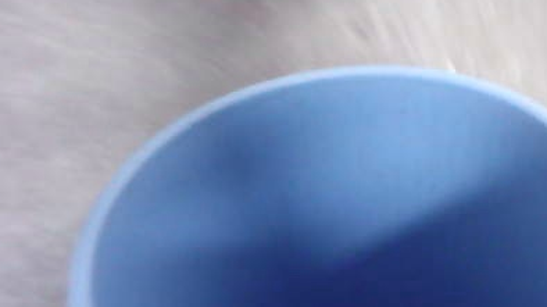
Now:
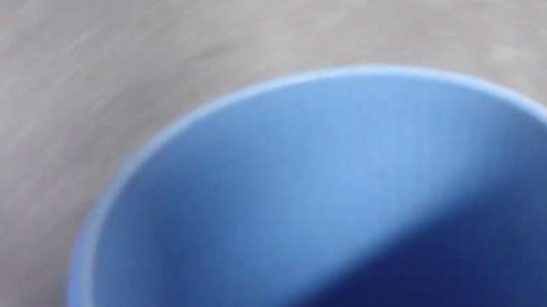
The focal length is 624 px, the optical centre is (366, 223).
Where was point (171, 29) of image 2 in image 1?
out of view
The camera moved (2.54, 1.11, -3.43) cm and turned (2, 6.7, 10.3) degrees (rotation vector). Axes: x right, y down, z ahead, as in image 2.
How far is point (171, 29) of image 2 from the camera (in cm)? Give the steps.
In image 1: out of view, so can't triangulate
Depth by eye ≈ 25.1 cm
